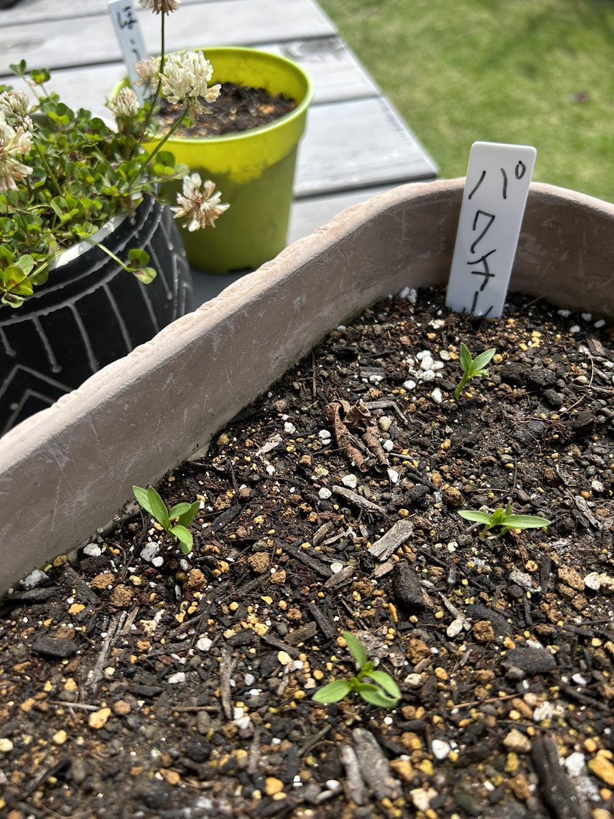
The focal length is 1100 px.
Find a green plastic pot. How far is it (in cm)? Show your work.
Location: (248, 166)
Edges: (228, 271), (266, 53)
Span in the image = sqrt((266 - 228)^2 + (271 - 53)^2) = 221 px
Physical span: about 10.7 cm
Distance = focal length * physical span / span in the image = 1100 * 10.7 / 221 = 53.3 cm
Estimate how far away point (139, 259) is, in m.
0.431
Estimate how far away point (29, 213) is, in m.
0.422
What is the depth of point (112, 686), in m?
0.382
